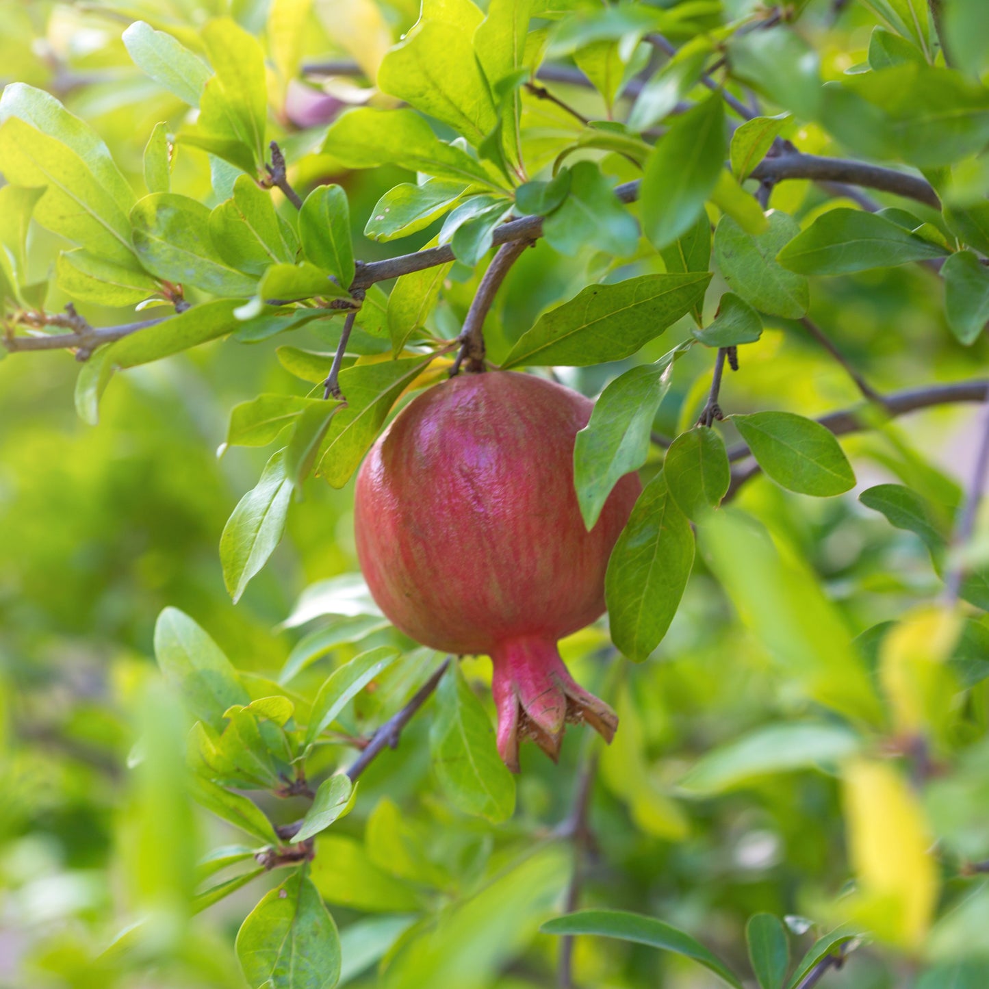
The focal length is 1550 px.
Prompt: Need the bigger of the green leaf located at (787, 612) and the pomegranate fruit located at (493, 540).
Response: That would be the pomegranate fruit.

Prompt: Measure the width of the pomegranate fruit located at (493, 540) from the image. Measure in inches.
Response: Probably around 2.9 in.

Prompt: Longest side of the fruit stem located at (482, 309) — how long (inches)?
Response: close to 1.6 in

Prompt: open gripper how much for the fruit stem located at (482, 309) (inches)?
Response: 0.2 in or so.

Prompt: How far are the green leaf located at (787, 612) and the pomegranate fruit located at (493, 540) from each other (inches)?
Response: Around 4.6 in.

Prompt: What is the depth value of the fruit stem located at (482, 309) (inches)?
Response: It's 17.0 in away.

